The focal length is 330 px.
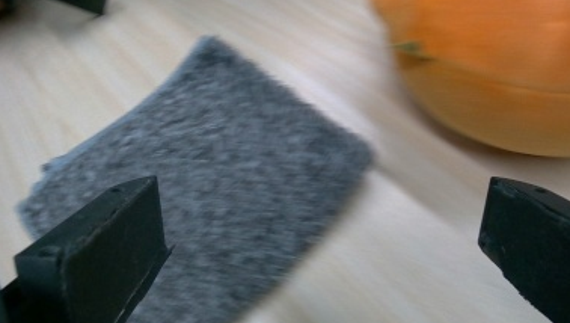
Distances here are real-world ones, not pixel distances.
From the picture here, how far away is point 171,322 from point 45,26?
0.941 feet

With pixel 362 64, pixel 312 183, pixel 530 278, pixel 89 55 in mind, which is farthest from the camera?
pixel 89 55

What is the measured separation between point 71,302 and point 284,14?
248mm

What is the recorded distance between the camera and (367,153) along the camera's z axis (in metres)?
0.179

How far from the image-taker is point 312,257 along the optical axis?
15.8cm

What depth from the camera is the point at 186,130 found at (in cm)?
19.4

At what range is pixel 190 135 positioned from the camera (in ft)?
0.628

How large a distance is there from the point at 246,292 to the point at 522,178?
0.490 feet

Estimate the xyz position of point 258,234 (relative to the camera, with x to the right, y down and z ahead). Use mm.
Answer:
(-12, 35, 157)

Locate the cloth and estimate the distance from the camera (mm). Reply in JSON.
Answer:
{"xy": [199, 193], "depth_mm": 171}

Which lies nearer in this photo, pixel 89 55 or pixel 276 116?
pixel 276 116

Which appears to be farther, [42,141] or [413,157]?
[42,141]

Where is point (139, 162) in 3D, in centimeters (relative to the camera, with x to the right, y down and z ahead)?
(-8.1, 0.0, 18.5)

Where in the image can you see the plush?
(501, 58)

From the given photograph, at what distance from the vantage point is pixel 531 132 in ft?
0.467

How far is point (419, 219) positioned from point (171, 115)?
0.153 m

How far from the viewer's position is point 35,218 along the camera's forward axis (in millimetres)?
184

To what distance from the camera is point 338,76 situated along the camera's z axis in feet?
0.710

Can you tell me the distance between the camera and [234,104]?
0.198 metres
